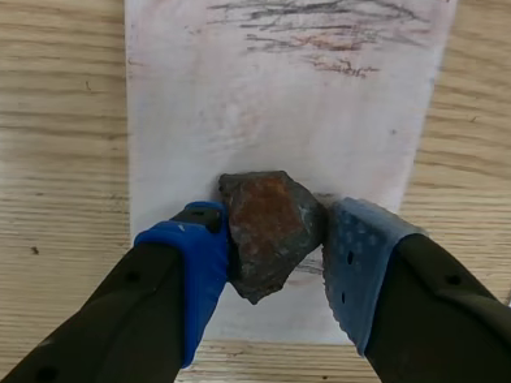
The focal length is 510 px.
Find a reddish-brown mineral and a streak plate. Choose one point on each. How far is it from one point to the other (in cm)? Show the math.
Reddish-brown mineral: pixel (264, 224), depth ≈ 12.6 cm
Streak plate: pixel (202, 70), depth ≈ 10.2 cm
Gap in the image plane ≈ 3.4 cm
Depth gap = 12.6 − 10.2 = 2.4 cm
Total distance = √(gap in the image plane² + depth gap²) = √(3.4² + 2.4²) = 4.2 cm
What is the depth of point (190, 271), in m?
0.111
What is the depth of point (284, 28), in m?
0.098
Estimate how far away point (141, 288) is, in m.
0.096
